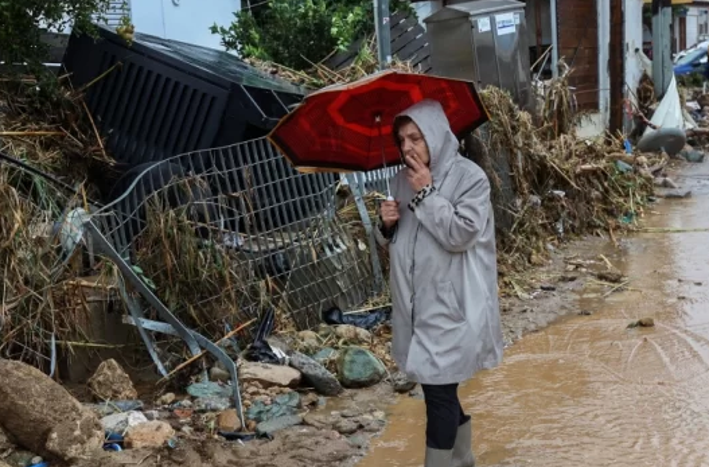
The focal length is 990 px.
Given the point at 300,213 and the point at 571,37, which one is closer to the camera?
the point at 300,213

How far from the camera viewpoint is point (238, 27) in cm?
1145

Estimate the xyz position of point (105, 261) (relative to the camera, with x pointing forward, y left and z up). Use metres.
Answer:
(5.45, 1.33, -0.15)

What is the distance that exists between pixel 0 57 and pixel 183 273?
8.63ft

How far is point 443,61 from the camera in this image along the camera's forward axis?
11315mm

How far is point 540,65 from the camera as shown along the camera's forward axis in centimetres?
1371

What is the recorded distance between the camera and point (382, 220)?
410 cm

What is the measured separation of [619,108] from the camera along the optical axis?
1430 cm

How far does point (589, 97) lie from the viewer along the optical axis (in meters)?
14.5

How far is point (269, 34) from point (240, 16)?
2.88 feet

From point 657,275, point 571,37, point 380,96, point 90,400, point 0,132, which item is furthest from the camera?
point 571,37

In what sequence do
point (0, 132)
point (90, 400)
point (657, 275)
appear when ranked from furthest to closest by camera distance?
1. point (657, 275)
2. point (0, 132)
3. point (90, 400)

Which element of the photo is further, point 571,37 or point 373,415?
point 571,37

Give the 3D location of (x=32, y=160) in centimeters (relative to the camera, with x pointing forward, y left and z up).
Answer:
(663, 207, 47)

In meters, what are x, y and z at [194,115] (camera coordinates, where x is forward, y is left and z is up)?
(6.83, 1.07, 0.79)

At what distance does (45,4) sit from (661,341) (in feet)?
15.7

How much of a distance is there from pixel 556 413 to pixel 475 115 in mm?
1840

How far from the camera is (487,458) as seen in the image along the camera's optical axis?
4.70m

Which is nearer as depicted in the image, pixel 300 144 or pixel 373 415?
pixel 300 144

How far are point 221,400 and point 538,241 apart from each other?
14.5 ft

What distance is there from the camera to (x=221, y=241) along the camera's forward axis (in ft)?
19.3

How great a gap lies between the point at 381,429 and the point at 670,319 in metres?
2.76

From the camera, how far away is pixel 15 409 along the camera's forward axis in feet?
15.2
